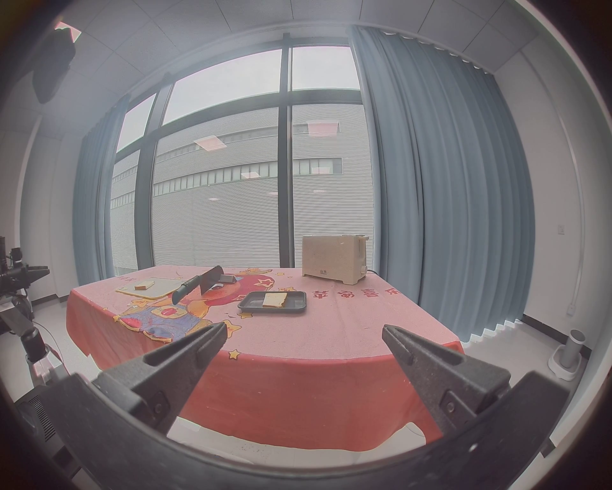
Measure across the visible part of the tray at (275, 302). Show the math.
Real size ≈ 16.3 cm
Endpoints: (240, 302), (306, 302)
Apparent size = 306 − 240 = 66 px
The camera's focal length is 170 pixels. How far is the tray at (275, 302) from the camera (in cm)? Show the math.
Depth = focal length × real size / apparent size = 170 × 16.3 / 66 = 42.0 cm
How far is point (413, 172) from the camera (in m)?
0.77
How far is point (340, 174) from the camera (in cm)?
107.2
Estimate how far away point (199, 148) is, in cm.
113.1
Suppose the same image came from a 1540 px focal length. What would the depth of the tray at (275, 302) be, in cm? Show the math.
Depth = focal length × real size / apparent size = 1540 × 16.3 / 66 = 380.3 cm
